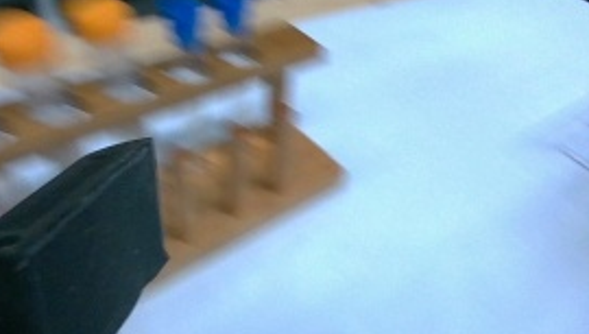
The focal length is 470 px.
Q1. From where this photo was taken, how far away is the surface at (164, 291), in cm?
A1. The depth is 24.2 centimetres.

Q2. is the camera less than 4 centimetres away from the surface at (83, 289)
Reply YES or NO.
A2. NO.

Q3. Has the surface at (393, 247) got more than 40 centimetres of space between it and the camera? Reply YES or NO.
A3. NO.

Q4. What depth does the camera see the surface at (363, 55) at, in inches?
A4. Estimated at 16.8 inches.

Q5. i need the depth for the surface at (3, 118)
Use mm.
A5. Around 193 millimetres.

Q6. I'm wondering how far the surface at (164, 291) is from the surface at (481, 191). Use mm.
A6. I get 207 millimetres.

